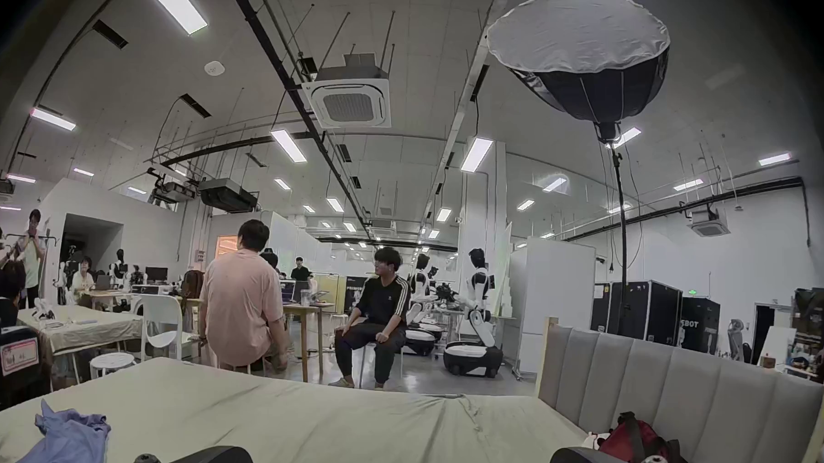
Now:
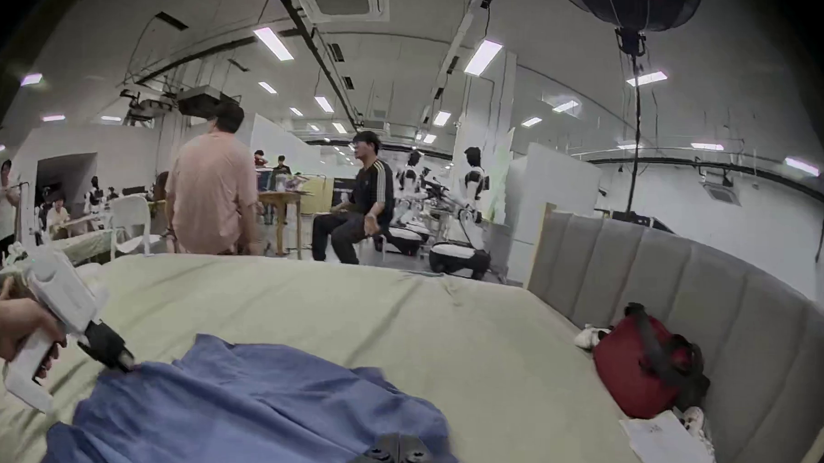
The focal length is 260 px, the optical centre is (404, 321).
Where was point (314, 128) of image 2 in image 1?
[325, 225]
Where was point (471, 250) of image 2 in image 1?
[483, 348]
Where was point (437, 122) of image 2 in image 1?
[440, 218]
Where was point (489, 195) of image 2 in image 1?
[495, 293]
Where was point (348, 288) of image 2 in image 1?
[387, 421]
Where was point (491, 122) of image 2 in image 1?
[489, 214]
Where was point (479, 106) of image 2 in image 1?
[477, 198]
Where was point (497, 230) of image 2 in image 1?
[506, 323]
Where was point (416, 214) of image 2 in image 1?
[427, 312]
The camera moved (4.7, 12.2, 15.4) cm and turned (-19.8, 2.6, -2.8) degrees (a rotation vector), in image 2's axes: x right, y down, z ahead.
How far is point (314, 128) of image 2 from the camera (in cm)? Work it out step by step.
In image 1: (325, 225)
Lens distortion: too large to triangulate
Estimated depth ≈ 631.5 cm
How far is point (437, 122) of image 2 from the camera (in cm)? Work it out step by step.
In image 1: (440, 218)
Lens distortion: too large to triangulate
Estimated depth ≈ 553.7 cm
